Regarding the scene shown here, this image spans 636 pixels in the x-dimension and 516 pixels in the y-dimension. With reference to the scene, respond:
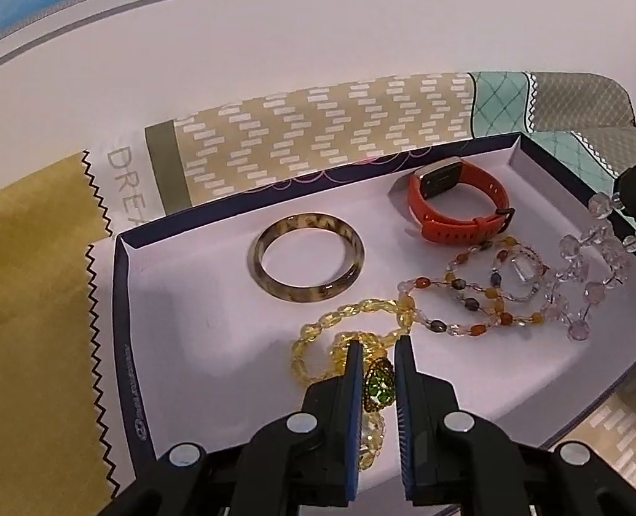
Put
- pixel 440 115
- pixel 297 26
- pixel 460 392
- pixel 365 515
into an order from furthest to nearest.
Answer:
pixel 440 115 > pixel 297 26 > pixel 460 392 > pixel 365 515

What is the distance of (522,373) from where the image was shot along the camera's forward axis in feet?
0.523

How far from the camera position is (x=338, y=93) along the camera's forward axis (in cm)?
28.2

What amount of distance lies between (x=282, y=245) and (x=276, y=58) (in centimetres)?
15.2

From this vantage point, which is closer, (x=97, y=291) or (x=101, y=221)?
(x=97, y=291)

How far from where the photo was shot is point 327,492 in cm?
6.6

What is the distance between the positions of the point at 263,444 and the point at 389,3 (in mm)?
316

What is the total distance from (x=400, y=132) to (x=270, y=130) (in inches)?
4.70

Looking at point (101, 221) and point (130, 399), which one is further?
point (101, 221)

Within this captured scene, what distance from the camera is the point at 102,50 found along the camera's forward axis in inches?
8.04

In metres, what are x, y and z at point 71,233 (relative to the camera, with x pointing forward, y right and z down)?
(0.248, -0.194, -0.019)

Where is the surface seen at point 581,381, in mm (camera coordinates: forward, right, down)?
(151, 132, 65)

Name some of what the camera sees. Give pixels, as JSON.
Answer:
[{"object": "yellow bead strand", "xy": [338, 321]}]

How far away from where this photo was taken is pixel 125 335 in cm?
16.2

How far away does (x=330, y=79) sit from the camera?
0.289 m

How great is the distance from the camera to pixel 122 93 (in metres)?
0.233

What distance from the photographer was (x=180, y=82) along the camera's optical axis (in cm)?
24.7

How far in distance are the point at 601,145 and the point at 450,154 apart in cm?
21.1
